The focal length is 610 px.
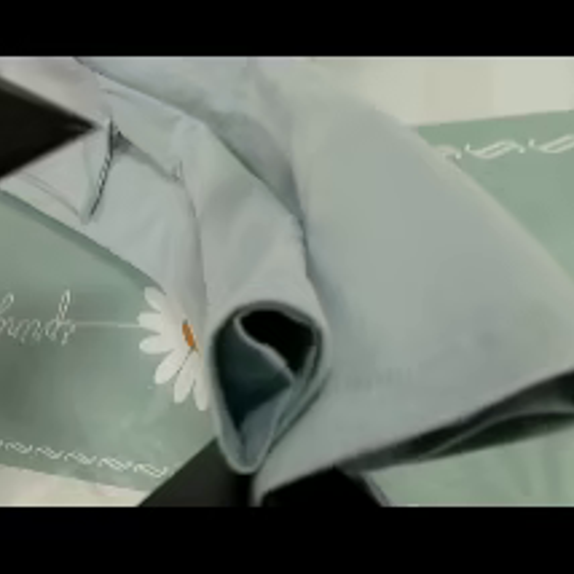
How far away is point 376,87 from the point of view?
416 millimetres

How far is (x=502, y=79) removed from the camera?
1.270ft

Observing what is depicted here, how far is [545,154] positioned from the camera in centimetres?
38.3

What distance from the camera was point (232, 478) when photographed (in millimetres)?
146

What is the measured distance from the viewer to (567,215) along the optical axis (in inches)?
14.99

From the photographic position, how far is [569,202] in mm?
379
